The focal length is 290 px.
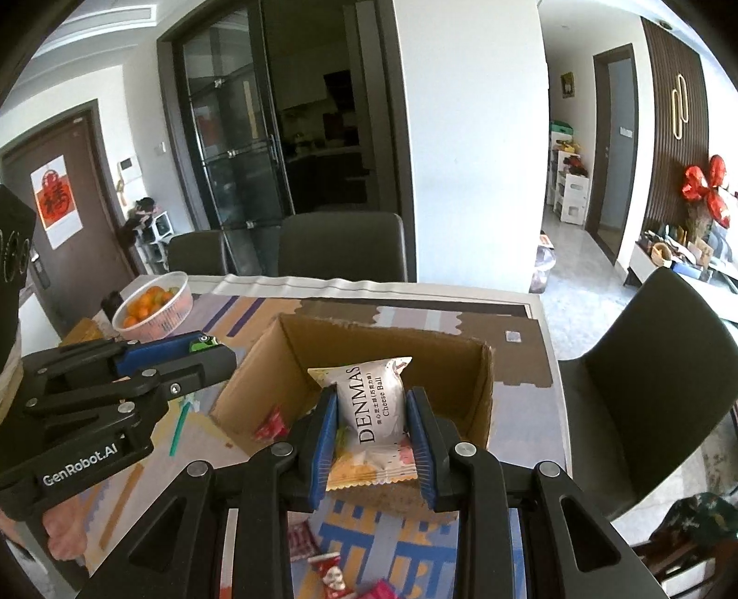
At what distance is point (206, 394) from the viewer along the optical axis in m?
0.42

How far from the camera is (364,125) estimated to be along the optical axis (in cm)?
133.2

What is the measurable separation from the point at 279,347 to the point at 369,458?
0.823 ft

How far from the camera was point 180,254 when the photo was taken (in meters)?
0.88

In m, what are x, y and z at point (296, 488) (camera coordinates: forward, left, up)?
(0.060, 0.019, -0.048)

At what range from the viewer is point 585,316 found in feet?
4.83

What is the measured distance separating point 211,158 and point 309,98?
2065mm

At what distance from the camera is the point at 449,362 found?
0.27 meters

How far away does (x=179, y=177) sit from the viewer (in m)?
1.54

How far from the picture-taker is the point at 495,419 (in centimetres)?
33.0

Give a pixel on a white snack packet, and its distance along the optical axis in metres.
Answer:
[375, 414], 0.104 metres

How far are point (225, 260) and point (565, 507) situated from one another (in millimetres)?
944

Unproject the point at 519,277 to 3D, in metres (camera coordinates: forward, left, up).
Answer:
(1.305, -0.755, 0.121)

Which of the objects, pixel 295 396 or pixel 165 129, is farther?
pixel 165 129

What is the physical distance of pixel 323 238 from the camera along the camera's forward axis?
75.9 cm

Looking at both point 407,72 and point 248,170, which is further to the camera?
point 248,170

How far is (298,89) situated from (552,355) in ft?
12.54

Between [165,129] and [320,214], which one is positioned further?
[165,129]
